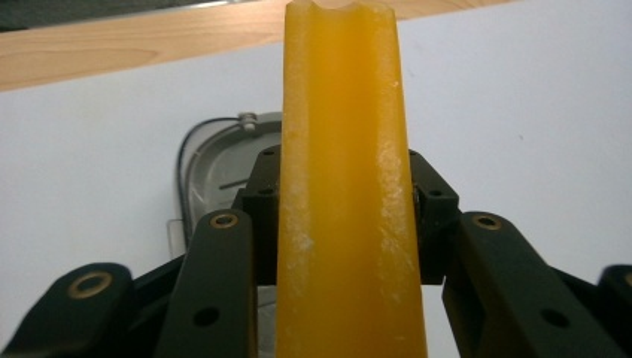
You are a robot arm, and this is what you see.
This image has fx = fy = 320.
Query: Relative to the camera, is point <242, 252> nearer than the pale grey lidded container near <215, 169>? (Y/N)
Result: Y
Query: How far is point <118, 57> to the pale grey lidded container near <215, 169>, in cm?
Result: As the crow flies, point <118, 57> to the pale grey lidded container near <215, 169> is 13.8 cm.
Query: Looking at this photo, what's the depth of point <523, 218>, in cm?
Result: Point <523, 218> has a depth from the camera of 23.6 cm.
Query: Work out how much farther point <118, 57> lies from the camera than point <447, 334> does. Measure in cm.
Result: Depth-wise, point <118, 57> exceeds point <447, 334> by 4.0 cm.
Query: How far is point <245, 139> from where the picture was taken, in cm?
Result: Point <245, 139> lies at roughly 18.0 cm from the camera.
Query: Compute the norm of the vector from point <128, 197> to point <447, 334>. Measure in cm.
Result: Measured point to point, point <128, 197> and point <447, 334> are 21.1 cm apart.
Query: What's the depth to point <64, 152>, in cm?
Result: In camera coordinates, point <64, 152> has a depth of 19.4 cm.
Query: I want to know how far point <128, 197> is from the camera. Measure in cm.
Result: Looking through the camera, point <128, 197> is about 19.2 cm away.
